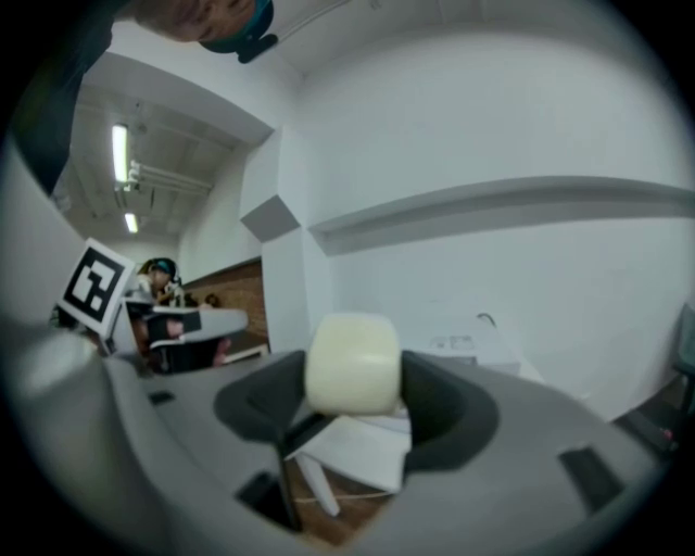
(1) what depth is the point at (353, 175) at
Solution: 696 mm
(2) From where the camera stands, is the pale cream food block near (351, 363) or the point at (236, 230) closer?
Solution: the pale cream food block near (351, 363)
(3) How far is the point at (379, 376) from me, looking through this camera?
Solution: 78 mm
